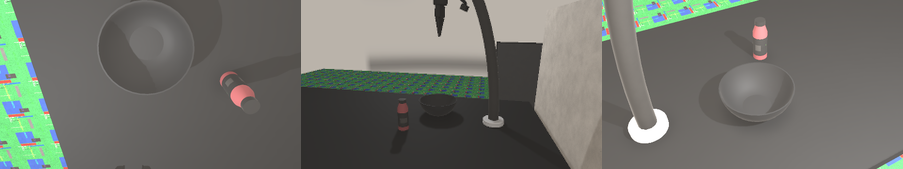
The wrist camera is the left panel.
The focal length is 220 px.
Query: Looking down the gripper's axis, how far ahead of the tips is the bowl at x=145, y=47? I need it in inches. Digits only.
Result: 14
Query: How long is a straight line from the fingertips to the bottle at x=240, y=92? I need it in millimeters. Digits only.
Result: 329
